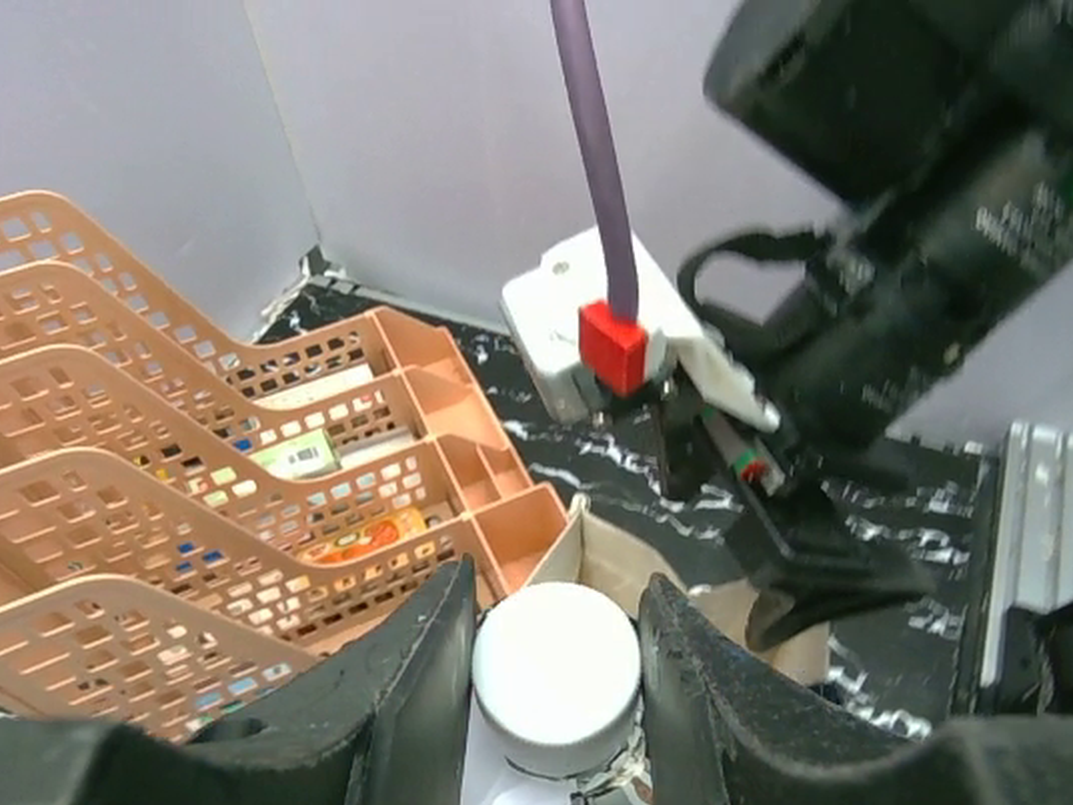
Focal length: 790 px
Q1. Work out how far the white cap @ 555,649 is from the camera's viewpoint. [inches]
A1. Approximately 4.9 in.

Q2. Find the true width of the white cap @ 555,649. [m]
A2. Approximately 0.026 m.

